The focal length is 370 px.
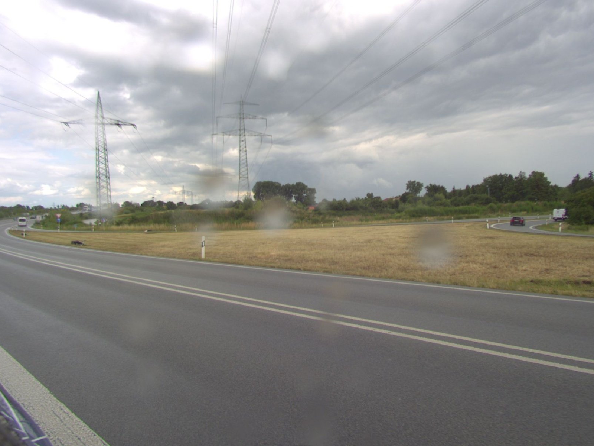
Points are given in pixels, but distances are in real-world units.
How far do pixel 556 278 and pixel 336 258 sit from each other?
8.10 m

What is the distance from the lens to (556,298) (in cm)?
674

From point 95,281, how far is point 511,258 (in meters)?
13.7

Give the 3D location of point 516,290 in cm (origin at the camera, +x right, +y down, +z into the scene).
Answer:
(484, 143, 808)

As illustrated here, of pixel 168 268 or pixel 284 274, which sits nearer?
pixel 284 274

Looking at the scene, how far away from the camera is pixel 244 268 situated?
13.4 m

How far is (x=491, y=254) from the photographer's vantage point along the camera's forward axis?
14760 millimetres

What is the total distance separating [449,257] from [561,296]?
7.00 meters

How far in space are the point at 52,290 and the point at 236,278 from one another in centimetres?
449

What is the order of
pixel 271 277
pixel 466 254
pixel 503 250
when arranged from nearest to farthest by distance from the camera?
pixel 271 277, pixel 466 254, pixel 503 250

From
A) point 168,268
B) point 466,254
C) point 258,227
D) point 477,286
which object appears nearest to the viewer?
point 477,286

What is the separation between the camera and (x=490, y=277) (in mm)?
10461

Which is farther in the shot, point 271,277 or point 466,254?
point 466,254

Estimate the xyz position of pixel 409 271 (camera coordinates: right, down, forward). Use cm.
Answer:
(370, 152, 1211)

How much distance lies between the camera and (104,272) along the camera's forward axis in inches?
499

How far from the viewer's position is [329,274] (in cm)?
1121

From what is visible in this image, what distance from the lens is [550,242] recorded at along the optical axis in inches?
818

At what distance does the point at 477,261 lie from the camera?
1301 cm

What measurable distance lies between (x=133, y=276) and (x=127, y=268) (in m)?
3.22

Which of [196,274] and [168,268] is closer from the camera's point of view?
[196,274]

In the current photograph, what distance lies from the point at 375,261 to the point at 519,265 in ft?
15.9

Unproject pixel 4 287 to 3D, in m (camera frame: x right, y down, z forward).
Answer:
(-7.44, 1.59, 9.54)

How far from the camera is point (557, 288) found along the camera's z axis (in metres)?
7.67
